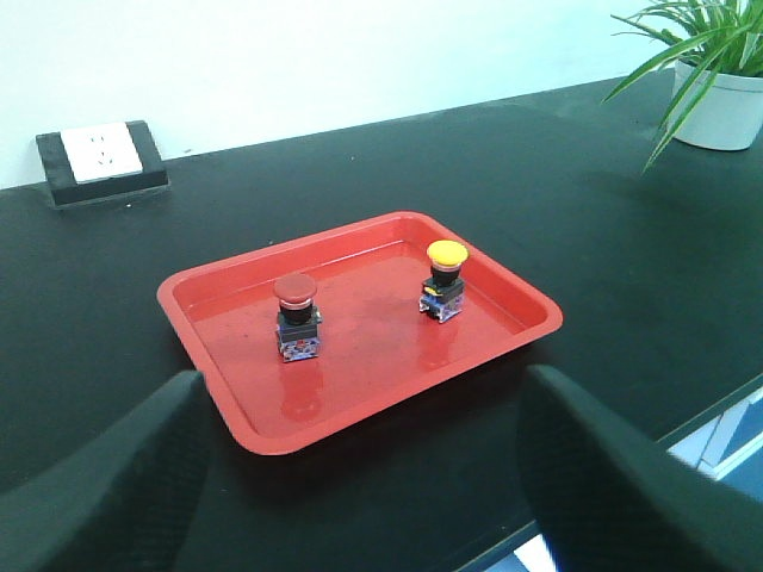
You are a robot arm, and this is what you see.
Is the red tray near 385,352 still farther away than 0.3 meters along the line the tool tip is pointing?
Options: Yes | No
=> Yes
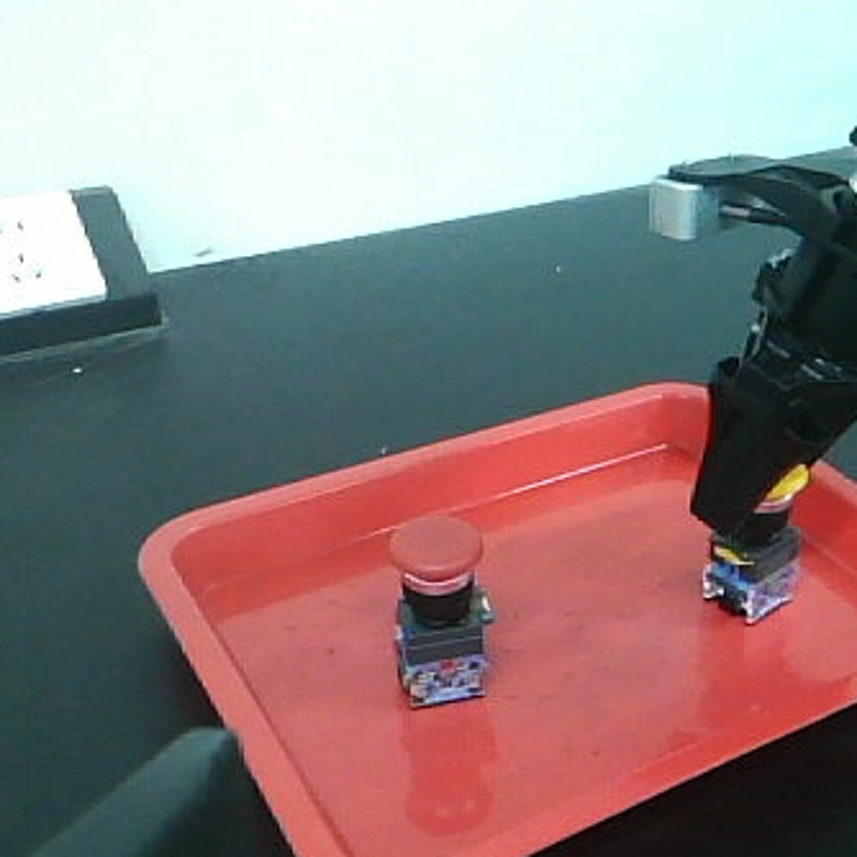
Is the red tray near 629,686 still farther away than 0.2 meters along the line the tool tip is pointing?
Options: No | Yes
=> Yes
